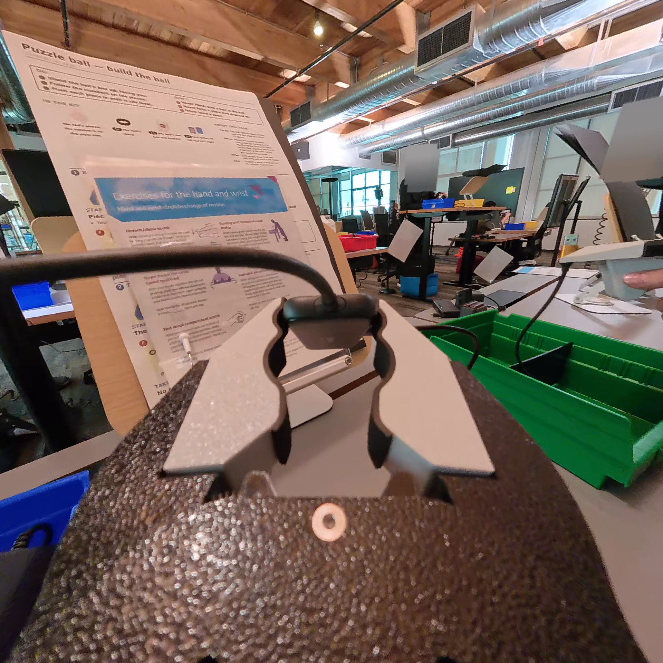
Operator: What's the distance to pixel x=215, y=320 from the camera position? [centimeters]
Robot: The camera is 32.2 cm from pixel x=215, y=320.
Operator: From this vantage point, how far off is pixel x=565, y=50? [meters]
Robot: Estimated at 4.239 m.
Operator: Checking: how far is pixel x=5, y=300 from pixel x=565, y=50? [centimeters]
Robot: Roughly 699.9 cm.
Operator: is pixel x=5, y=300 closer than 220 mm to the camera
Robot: no
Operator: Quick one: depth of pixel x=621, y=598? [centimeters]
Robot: 21.9 cm from the camera.
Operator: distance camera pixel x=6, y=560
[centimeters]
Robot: I'd say 17.3 cm.
